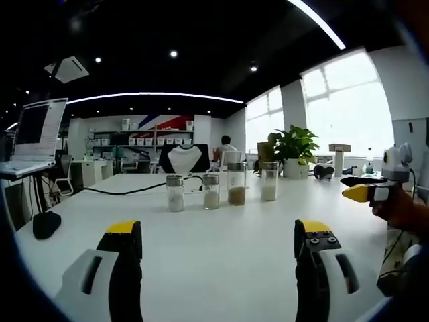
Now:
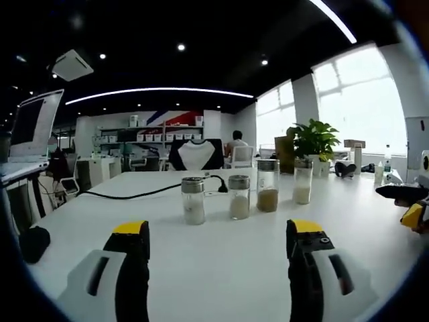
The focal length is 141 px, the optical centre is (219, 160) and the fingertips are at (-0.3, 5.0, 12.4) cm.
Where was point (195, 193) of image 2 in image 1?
[176, 186]
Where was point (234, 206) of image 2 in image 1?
[207, 199]
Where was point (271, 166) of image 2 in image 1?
[238, 167]
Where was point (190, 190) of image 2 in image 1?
[173, 184]
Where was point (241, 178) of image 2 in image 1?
[212, 176]
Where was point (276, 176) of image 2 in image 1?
[245, 176]
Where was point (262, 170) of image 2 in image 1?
[231, 171]
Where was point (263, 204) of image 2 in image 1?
[232, 198]
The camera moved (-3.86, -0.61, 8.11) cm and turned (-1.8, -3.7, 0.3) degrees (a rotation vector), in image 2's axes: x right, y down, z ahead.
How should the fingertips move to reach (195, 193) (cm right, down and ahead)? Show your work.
Match in image 1: (176, 186)
Lens distortion: too large to triangulate
Depth ~ 24.8 cm
Right of the camera ~ -4.4 cm
Down from the camera ~ 5.9 cm
Offset = (right, down, depth) - fingertips = (-4.4, 5.9, 24.8) - (-0.3, 5.0, 12.4) = (-4.1, 0.9, 12.4) cm
Would the fingertips close on that exact spot? no
